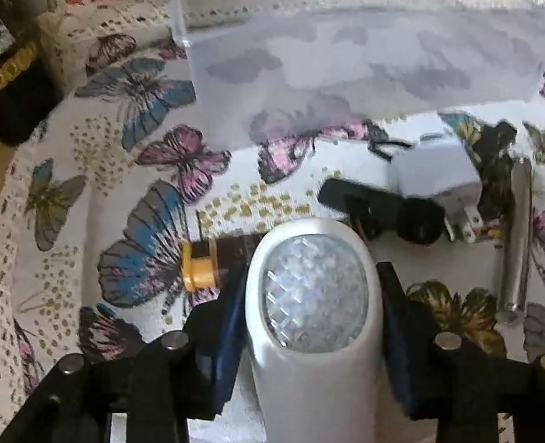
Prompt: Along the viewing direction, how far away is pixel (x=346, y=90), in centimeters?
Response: 17.9

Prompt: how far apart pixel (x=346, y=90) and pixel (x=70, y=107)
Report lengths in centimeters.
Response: 19.0

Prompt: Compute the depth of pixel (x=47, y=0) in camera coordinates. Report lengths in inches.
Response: 7.9

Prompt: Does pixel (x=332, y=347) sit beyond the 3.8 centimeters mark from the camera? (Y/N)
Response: Y

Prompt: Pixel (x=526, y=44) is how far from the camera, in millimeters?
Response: 172

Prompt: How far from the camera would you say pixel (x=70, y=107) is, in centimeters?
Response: 21.9

